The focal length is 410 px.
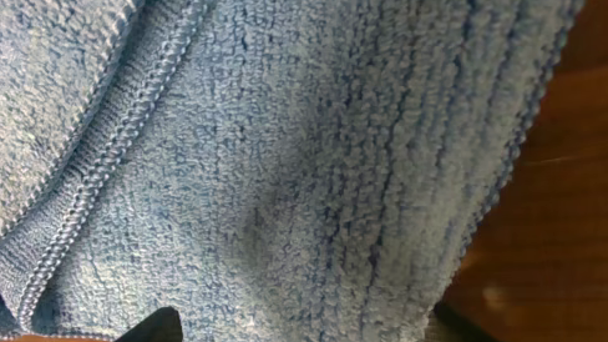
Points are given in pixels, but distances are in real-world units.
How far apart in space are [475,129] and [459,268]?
0.032m

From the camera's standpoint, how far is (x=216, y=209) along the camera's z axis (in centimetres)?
10.8

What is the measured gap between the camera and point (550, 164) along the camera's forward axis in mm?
79

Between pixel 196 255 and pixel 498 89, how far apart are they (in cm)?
8.6

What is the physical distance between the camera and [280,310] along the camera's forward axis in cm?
10.6

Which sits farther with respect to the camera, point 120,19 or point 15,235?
point 15,235

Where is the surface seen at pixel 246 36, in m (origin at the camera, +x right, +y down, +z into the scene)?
(-0.013, -0.031, 0.094)

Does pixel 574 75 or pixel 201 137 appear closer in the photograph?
pixel 574 75

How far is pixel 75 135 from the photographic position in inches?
4.49

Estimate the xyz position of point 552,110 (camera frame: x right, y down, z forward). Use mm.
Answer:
(47, -11, 77)

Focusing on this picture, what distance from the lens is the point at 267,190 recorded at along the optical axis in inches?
4.03

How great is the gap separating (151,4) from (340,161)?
60mm

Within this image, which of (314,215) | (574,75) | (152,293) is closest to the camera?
(574,75)

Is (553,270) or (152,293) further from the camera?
(152,293)

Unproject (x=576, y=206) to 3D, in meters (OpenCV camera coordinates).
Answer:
(0.053, 0.007, 0.079)

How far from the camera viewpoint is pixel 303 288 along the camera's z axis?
101 millimetres

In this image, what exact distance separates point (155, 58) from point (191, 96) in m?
0.013

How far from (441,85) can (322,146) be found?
0.095 feet

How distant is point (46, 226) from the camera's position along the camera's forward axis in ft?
0.420

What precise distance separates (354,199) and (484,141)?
0.097ft

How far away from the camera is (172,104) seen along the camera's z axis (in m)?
0.106

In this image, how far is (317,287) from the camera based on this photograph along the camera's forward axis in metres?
0.100

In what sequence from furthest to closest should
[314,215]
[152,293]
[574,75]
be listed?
[152,293], [314,215], [574,75]
